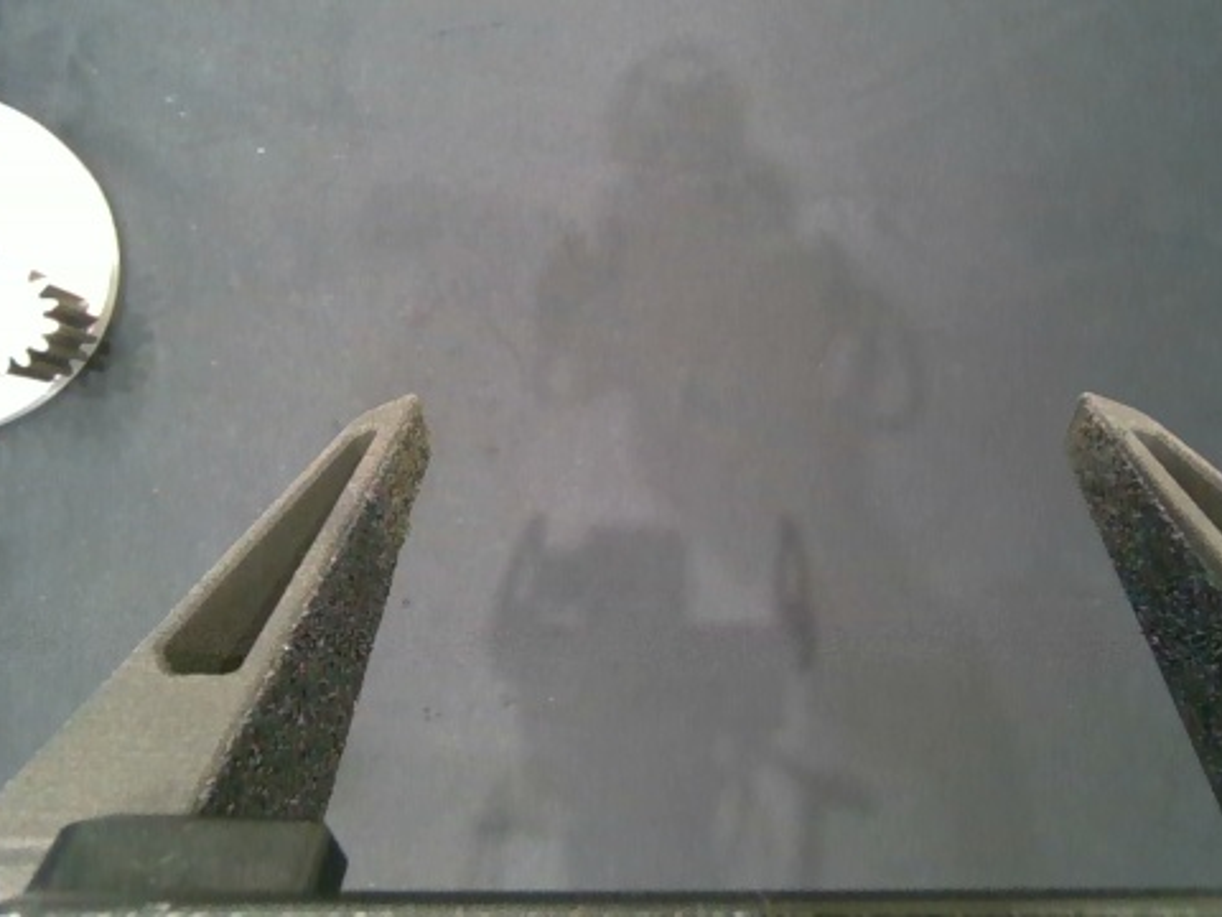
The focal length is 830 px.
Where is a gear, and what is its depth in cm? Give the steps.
Location: (16, 322)
Edges: (4, 372), (24, 272)
Apparent size = √((24 - 4)² + (372 - 272)²) = 102 px
True size ≈ 3.7 cm
Depth = focal length × true size / apparent size = 830 × 3.7 / 102 = 30.1 cm
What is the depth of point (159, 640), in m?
0.08
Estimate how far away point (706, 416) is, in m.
0.35
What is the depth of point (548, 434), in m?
0.34
